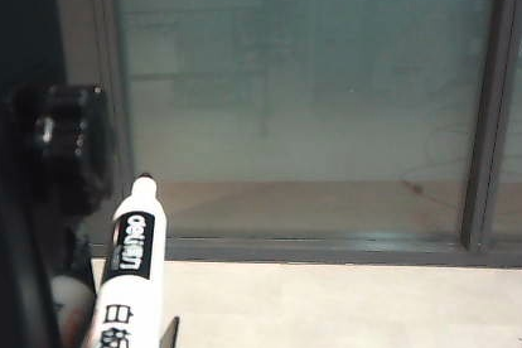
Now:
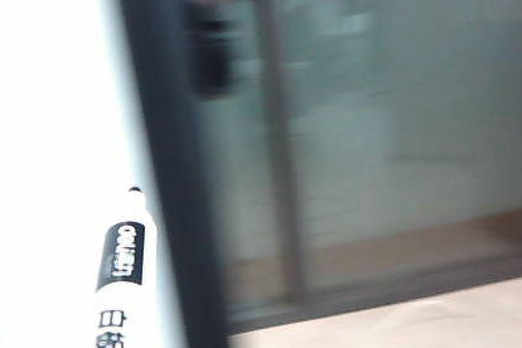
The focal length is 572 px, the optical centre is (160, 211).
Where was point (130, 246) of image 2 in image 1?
moved
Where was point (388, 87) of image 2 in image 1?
out of view
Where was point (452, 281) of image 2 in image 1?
out of view
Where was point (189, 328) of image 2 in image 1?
out of view
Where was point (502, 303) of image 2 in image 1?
out of view
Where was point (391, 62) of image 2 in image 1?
out of view
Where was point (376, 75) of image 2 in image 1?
out of view
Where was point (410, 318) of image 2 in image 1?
out of view
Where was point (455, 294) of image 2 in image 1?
out of view
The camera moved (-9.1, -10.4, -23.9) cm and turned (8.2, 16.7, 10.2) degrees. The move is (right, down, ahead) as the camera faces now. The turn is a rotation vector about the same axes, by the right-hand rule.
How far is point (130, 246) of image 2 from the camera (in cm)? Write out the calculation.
Match in image 1: it moved, so can't triangulate
Depth by eye ≈ 12.7 cm
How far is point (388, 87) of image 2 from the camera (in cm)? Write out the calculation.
Match in image 1: out of view, so can't triangulate
Depth by eye ≈ 215.5 cm
